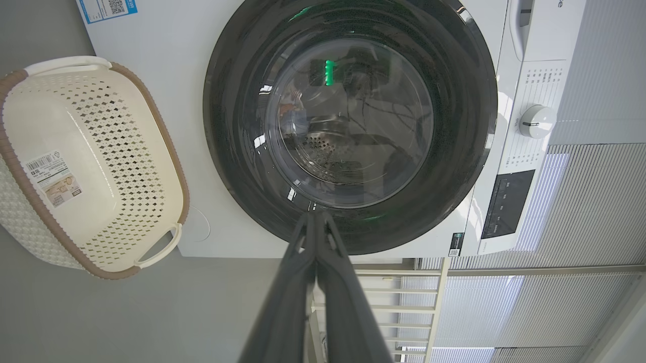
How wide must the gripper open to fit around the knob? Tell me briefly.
I'd put it at 1.9 inches.
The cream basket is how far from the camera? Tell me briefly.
It's 16.9 inches away.
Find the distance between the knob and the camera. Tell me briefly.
Roughly 14.5 inches from the viewpoint.
